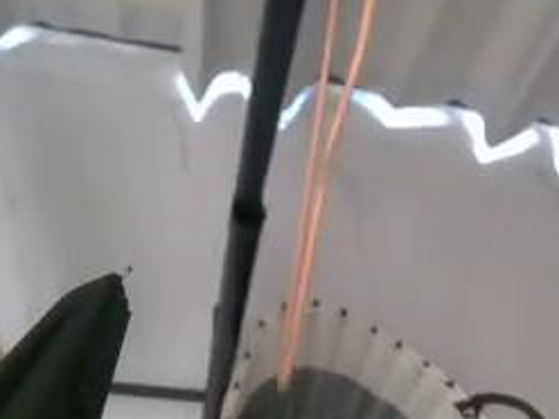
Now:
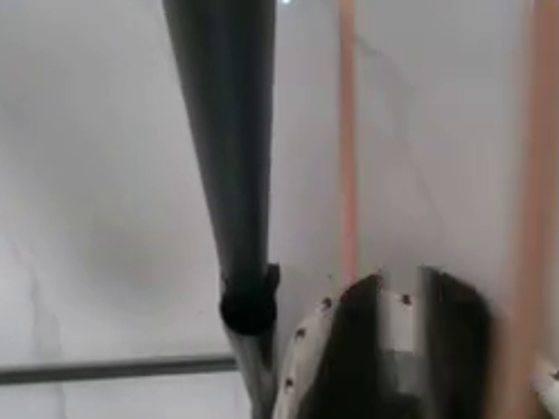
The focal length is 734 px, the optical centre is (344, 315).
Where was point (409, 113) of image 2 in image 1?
[365, 225]
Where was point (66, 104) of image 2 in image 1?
[91, 173]
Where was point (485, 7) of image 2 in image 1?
[436, 157]
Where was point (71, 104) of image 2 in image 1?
[94, 174]
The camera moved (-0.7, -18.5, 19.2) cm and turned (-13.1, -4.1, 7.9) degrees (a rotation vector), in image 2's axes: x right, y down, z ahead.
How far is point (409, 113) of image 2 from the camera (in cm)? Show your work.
In image 1: (365, 225)
Lens distortion: small
Without the rotation = (365, 225) rotated by (13.1, 4.1, -7.9) degrees = (395, 40)
Disparity in y = 40 - 113 = -73 px
Pixels from centre = 40 - 315 = -275 px
Depth = (focal length × move down - pixels from centre × move ahead) / disparity = (734 × (-18.5) - (-275) × 19.2) / (-73) = (-13579 - (-5280)) / (-73) = -8299 / (-73) = 113.7 cm
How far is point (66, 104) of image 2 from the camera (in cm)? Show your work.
In image 1: (91, 173)
Lens distortion: small
Without the rotation = (91, 173) rotated by (13.1, 4.1, -7.9) degrees = (104, 29)
Disparity in y = 29 - 104 = -75 px
Pixels from centre = 29 - 315 = -286 px
Depth = (focal length × move down - pixels from centre × move ahead) / disparity = (734 × (-18.5) - (-286) × 19.2) / (-75) = (-13579 - (-5491.2)) / (-75) = -8087.8 / (-75) = 107.8 cm
